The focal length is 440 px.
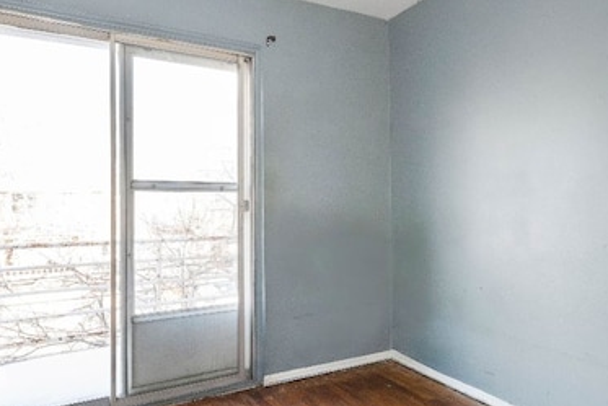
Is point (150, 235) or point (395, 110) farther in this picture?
point (395, 110)

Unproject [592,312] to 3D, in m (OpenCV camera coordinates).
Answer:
(1.45, 0.55, 2.18)

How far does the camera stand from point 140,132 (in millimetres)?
2699

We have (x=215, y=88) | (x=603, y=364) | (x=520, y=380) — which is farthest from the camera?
(x=215, y=88)

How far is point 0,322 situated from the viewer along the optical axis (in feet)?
11.4

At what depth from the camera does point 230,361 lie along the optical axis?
2983mm

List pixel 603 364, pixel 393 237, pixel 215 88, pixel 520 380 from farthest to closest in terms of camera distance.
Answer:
1. pixel 393 237
2. pixel 215 88
3. pixel 520 380
4. pixel 603 364

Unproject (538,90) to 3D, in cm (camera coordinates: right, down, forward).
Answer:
(130, -62, 243)

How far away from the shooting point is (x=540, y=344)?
2.41m

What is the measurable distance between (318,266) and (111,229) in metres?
1.44

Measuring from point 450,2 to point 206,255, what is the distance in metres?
2.37

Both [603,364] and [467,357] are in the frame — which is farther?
[467,357]

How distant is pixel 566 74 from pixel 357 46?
5.18ft

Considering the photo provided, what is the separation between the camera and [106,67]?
264 centimetres

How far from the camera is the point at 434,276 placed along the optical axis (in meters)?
3.11

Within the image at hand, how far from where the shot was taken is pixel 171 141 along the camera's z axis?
2811 millimetres

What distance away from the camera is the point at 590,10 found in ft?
7.14

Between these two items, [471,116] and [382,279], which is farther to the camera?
[382,279]

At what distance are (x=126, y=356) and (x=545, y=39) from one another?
3.01 m

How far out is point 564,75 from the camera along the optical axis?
230 centimetres

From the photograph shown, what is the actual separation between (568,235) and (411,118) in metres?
1.43

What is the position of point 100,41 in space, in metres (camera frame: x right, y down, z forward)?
(-1.21, -0.95, 2.60)

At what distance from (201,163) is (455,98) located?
1.76 m
